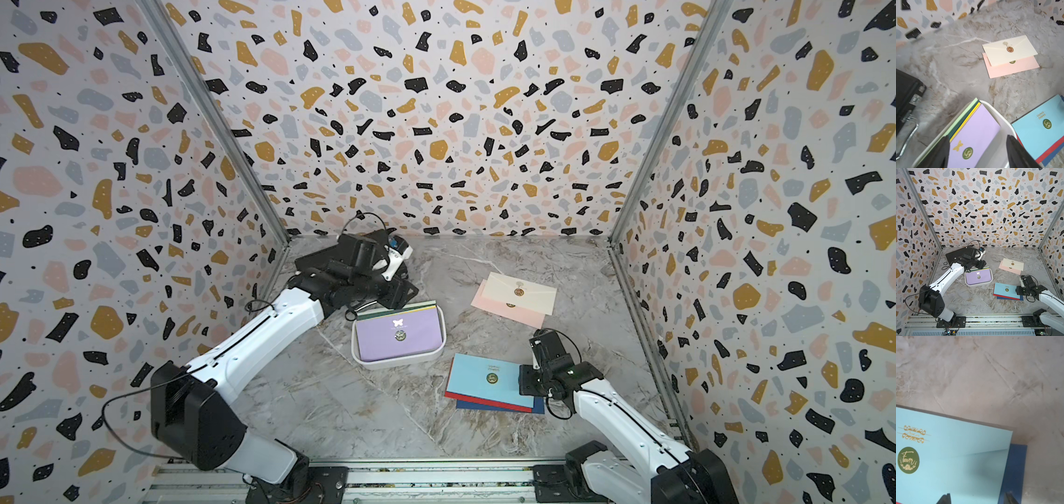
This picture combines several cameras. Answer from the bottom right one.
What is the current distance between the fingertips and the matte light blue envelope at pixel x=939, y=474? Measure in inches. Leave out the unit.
2.4
